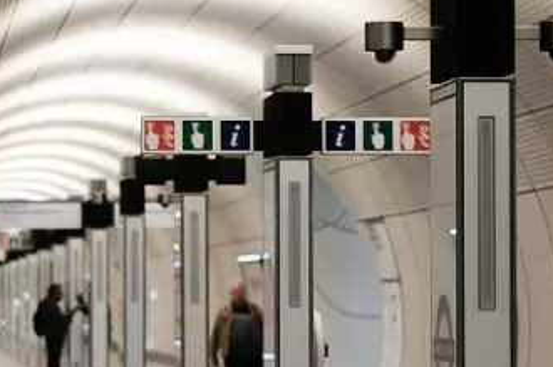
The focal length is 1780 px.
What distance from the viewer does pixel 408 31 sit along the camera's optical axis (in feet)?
26.9

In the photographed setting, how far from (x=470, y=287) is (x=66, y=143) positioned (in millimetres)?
28460

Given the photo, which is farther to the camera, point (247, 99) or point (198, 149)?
point (247, 99)

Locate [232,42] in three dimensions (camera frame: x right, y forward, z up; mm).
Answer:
(-523, 21038, 1652)

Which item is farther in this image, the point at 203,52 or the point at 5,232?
the point at 5,232

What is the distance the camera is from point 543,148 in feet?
53.6

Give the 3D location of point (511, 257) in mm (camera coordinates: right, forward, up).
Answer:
(1021, 7769, -320)

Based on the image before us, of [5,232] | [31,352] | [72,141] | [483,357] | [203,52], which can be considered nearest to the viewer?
[483,357]

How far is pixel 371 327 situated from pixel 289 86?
53.7 feet

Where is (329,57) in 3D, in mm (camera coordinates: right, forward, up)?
(581, 19798, 1385)

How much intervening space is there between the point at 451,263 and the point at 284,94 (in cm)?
431

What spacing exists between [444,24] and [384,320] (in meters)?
16.6

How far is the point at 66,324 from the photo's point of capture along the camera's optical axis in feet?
94.2

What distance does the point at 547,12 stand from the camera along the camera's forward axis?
1435cm

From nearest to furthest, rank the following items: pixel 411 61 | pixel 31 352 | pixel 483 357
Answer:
pixel 483 357 → pixel 411 61 → pixel 31 352

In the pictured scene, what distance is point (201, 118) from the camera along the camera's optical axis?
12.6 metres

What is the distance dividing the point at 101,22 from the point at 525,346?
5.80 metres

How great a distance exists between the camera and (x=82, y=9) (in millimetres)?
18159

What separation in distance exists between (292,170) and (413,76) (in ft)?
20.8

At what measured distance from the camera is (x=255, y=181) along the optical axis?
29237 millimetres

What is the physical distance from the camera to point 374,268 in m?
26.7

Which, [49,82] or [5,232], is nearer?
[49,82]

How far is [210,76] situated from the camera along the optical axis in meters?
24.0
